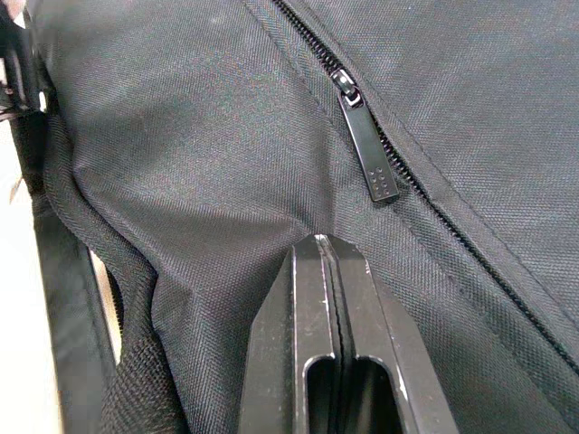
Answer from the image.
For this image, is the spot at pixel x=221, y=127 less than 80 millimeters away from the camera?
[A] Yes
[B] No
[B] No
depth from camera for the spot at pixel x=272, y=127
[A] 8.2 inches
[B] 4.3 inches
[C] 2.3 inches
[B] 4.3 inches
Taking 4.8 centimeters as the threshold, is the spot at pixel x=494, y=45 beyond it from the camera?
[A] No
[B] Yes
[B] Yes
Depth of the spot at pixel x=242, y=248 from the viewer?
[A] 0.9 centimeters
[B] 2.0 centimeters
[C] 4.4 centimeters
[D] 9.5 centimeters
[D] 9.5 centimeters
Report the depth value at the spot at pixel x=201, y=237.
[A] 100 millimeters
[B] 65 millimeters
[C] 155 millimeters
[A] 100 millimeters
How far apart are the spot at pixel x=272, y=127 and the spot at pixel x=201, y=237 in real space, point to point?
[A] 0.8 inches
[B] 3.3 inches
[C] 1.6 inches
[C] 1.6 inches
